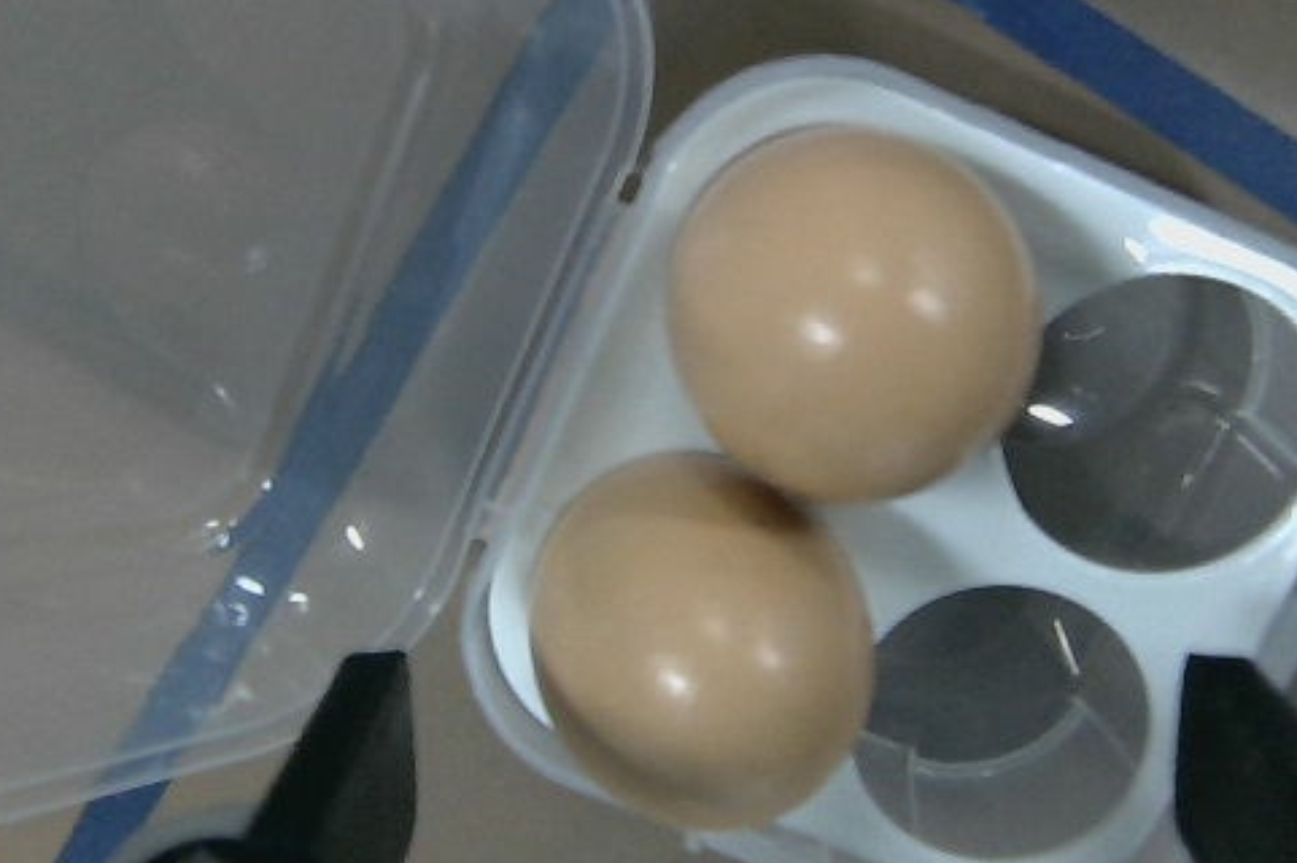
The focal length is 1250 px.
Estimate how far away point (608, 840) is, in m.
0.20
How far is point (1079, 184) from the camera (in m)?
0.15
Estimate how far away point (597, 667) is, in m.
0.14
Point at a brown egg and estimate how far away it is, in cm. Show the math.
Pixel: (699, 632)
Opposite edges: (546, 544), (851, 748)
Size in pixels = √((851 − 546)² + (748 − 544)²) = 367 px
Physical size ≈ 4.3 cm
Distance = focal length × physical size / size in pixels = 1250 × 4.3 / 367 = 14.6 cm
